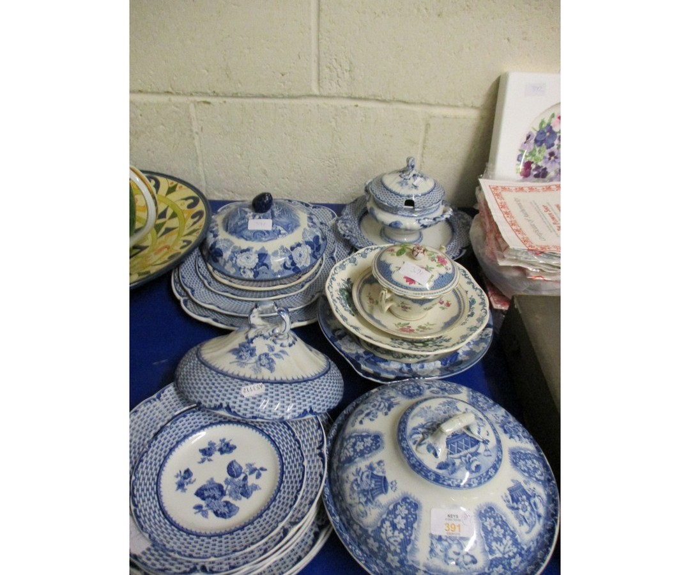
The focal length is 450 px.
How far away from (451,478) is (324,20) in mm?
923

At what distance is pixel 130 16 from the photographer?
0.94 meters

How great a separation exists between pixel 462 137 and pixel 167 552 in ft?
3.49

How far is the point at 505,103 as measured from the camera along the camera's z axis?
1060 millimetres

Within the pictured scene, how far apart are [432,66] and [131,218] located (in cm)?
74

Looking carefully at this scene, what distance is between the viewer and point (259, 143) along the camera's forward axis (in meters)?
1.14

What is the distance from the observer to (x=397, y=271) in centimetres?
80

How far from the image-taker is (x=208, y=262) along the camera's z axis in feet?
3.12

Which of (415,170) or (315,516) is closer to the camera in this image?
(315,516)

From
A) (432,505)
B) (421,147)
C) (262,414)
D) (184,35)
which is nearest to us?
(432,505)

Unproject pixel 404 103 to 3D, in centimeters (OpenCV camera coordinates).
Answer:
(15, -45, 108)

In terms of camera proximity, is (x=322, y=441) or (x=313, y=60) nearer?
(x=322, y=441)

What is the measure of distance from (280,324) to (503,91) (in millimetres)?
780

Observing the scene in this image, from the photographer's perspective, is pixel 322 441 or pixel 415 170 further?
pixel 415 170

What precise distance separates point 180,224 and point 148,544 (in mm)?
658

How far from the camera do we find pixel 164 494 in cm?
67

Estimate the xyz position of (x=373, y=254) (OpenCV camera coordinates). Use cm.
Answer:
(6, -7, 95)

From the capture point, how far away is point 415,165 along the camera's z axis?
109 cm

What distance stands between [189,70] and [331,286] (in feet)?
2.03

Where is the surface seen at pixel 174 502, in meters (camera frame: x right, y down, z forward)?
(-0.25, 0.32, 0.67)

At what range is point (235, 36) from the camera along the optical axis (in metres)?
0.98

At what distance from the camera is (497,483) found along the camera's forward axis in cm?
57

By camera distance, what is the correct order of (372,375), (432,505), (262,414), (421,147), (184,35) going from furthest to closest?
(421,147)
(184,35)
(372,375)
(262,414)
(432,505)
